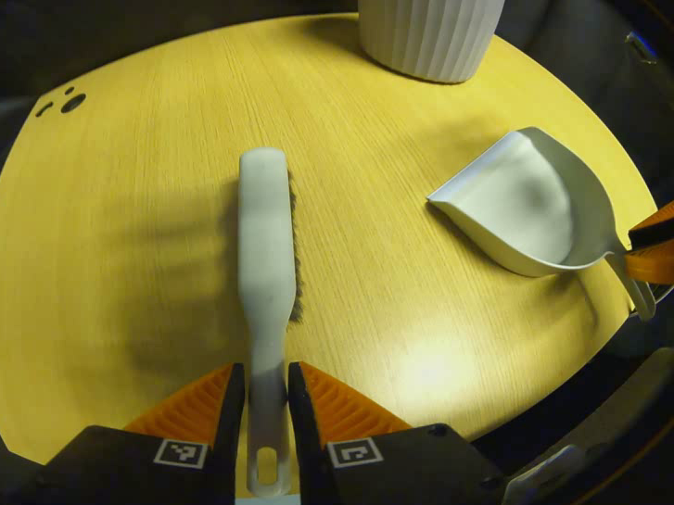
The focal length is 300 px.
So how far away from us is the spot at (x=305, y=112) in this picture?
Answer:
0.299 m, roughly.
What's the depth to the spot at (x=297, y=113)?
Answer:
I'd say 0.298 m.
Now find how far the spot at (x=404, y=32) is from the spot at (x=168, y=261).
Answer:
Roughly 0.407 m in a straight line.
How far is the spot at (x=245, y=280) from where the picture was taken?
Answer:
Roughly 0.150 m.
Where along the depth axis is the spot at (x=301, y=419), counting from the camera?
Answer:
Close to 0.095 m.
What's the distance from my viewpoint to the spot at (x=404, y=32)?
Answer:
Roughly 0.270 m from the viewpoint.
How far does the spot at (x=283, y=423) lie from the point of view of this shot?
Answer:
The camera is 0.129 m from the spot at (x=283, y=423).
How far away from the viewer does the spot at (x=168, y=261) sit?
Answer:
The depth is 0.228 m.
